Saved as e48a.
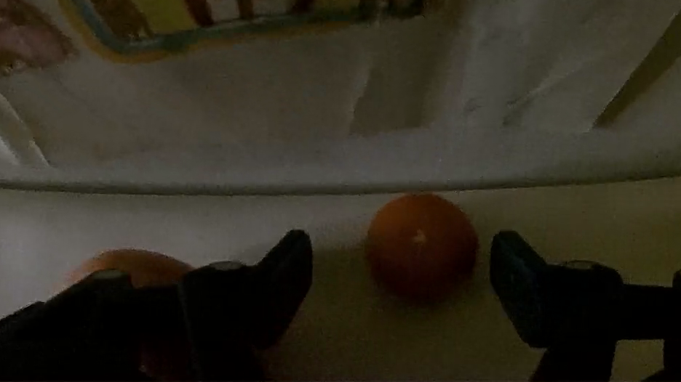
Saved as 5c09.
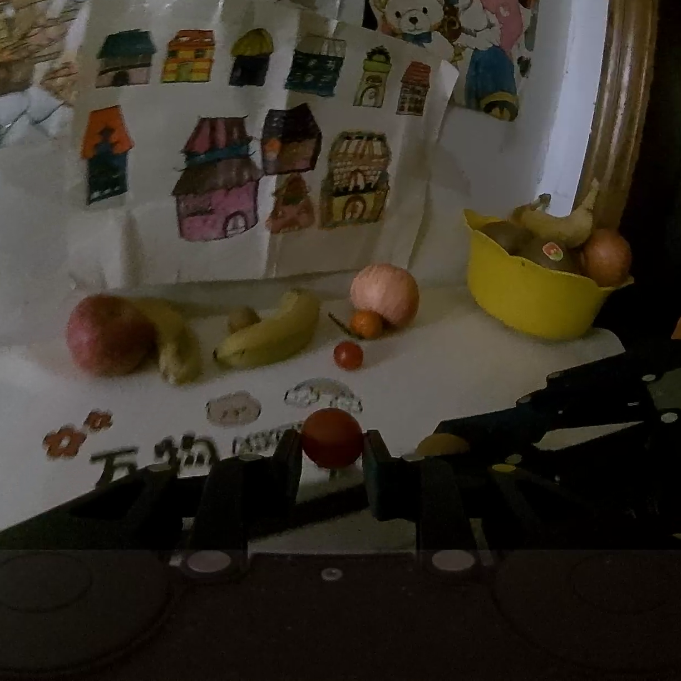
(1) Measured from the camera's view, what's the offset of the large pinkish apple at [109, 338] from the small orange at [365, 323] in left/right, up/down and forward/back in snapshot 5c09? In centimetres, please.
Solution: left: 19.7, down: 1.4 and back: 10.9
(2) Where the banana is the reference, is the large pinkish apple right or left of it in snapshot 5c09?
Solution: left
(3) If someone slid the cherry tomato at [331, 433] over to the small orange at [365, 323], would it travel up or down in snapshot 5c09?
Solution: up
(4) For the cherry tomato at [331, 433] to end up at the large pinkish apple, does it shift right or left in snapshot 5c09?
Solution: left
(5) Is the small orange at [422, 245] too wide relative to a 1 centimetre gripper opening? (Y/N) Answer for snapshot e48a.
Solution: Y
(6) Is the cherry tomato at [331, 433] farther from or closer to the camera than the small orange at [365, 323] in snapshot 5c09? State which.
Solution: closer
